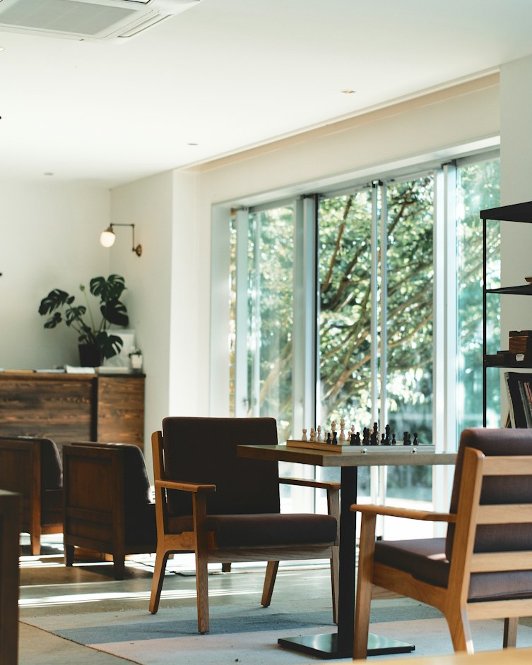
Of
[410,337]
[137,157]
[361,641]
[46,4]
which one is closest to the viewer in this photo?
[361,641]

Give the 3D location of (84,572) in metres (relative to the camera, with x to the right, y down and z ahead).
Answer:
(-1.06, 1.40, 6.29)

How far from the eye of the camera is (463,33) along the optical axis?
5.85m

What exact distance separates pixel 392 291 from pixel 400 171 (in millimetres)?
873

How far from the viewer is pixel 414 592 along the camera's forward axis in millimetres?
3426

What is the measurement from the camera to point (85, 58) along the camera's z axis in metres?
6.51

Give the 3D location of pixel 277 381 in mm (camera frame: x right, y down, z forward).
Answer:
(96, 417, 9179)

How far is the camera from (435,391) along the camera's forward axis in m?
7.35

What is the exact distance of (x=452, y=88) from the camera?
23.2 feet

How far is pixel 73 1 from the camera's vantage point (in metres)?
5.37

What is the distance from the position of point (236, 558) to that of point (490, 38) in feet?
10.5

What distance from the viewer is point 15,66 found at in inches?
265

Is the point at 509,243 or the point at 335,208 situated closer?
the point at 509,243

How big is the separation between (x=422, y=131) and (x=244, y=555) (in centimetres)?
387

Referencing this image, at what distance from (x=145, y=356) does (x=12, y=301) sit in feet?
4.61

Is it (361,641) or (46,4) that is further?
(46,4)

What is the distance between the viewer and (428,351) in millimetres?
7577

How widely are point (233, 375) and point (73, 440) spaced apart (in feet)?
5.07

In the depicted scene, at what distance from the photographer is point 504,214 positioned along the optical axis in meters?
5.73

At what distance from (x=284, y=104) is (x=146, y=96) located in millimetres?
935

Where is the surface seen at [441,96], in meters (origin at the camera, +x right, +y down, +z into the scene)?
(1.16, -1.56, 7.19)

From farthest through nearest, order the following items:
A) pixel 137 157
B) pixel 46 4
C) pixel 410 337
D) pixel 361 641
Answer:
pixel 137 157, pixel 410 337, pixel 46 4, pixel 361 641

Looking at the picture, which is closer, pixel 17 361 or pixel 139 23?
pixel 139 23
